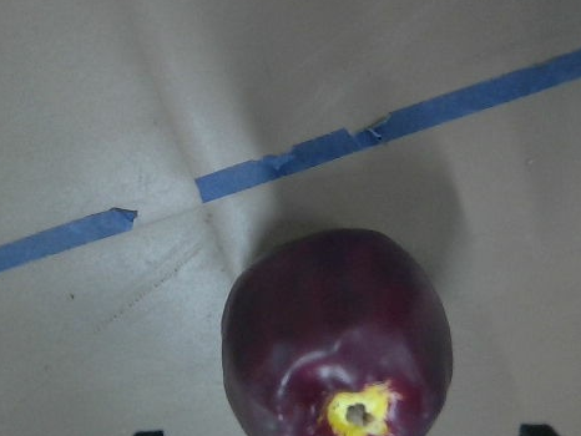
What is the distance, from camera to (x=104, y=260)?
0.740ft

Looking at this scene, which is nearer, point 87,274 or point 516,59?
point 516,59

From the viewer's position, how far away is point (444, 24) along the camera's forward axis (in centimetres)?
19.6

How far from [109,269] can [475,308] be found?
147 mm

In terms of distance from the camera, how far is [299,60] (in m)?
0.20

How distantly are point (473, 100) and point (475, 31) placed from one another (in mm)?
23

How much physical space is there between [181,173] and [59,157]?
0.145 feet

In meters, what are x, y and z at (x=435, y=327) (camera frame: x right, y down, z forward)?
(0.046, 0.034, 0.182)

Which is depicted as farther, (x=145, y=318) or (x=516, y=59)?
(x=145, y=318)

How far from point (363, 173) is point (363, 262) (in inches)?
1.77

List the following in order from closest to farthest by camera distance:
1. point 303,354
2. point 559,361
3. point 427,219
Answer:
1. point 303,354
2. point 427,219
3. point 559,361

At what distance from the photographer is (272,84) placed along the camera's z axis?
0.20 m

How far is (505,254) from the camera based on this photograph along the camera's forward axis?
0.741 ft

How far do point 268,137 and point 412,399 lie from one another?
0.333 ft

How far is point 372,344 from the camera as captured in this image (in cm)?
16.6

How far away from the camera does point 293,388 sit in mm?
165

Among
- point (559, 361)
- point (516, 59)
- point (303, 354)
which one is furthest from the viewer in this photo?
point (559, 361)

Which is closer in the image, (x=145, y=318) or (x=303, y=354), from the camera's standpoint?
(x=303, y=354)

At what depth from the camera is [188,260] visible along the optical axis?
0.741 ft

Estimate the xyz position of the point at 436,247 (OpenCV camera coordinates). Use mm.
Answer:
(57, 11, 225)

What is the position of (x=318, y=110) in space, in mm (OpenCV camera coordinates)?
(10, -38, 206)

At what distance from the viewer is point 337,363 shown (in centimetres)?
16.4

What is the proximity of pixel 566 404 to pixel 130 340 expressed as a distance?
7.49 inches
